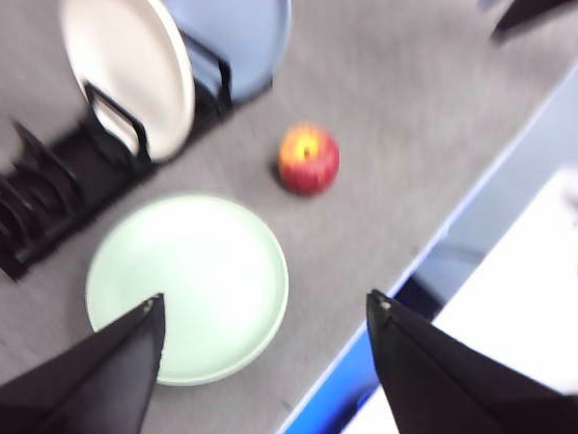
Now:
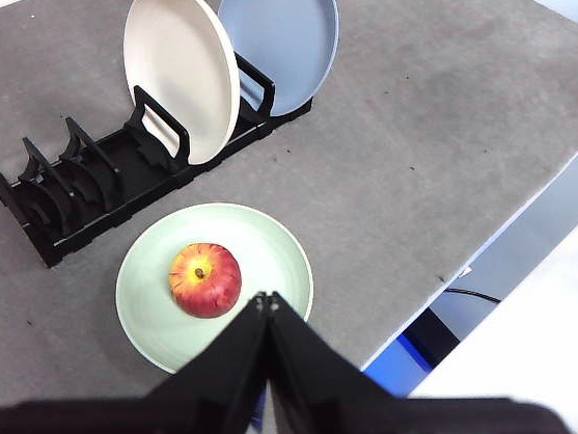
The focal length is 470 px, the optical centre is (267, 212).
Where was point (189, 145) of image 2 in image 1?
[147, 139]
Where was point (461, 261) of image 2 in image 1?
[433, 231]
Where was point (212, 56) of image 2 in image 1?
[160, 45]
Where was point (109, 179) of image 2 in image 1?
[67, 183]
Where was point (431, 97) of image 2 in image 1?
[393, 63]
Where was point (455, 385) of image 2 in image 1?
hidden
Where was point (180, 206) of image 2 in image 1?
[146, 203]
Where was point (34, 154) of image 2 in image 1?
out of view
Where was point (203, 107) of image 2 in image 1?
[159, 98]
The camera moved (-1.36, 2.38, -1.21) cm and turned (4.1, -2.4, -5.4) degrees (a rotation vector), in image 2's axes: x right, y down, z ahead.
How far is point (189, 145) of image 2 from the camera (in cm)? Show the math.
Match in image 1: (147, 139)
Lens distortion: small
With the camera's turn undone = (147, 139) rotated by (-4.1, 2.4, 5.4) degrees = (174, 164)
Disparity in y = 164 - 145 = 19 px
Pixels from centre = 164 - 212 = -48 px
Depth = (focal length · move down - pixels from centre · move ahead) / disparity = (470 · 2.38 - (-48) · (-1.21)) / 19 = (1118.6 - 58.08) / 19 = 1060.52 / 19 = 55.8 cm
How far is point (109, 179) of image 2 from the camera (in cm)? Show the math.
Match in image 1: (67, 183)
Lens distortion: small
With the camera's turn undone = (67, 183) rotated by (-4.1, 2.4, 5.4) degrees = (92, 199)
Disparity in y = 199 - 179 = 20 px
Pixels from centre = 199 - 212 = -13 px
Depth = (focal length · move down - pixels from centre · move ahead) / disparity = (470 · 2.38 - (-13) · (-1.21)) / 20 = (1118.6 - 15.73) / 20 = 1102.87 / 20 = 55.1 cm
